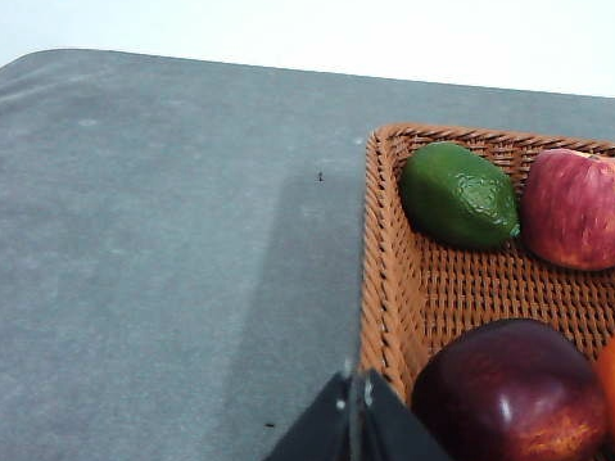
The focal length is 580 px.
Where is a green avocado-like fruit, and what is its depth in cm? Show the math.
Location: (457, 197)
Opposite edges: (403, 167), (517, 231)
Span in pixels = √((517 - 403)² + (231 - 167)²) = 131 px
Real span ≈ 8.2 cm
Depth = focal length × real span / span in pixels = 580 × 8.2 / 131 = 36.3 cm
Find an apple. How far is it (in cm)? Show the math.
Location: (583, 204)
Opposite edges: (575, 268), (591, 154)
Span in pixels = √((591 - 575)² + (268 - 154)²) = 115 px
Real span ≈ 6.6 cm
Depth = focal length × real span / span in pixels = 580 × 6.6 / 115 = 33.3 cm
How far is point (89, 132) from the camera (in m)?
0.499
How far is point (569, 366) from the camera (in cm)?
20.6
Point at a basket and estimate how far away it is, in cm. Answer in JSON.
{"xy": [429, 290], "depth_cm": 33.3}
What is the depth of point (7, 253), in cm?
34.6
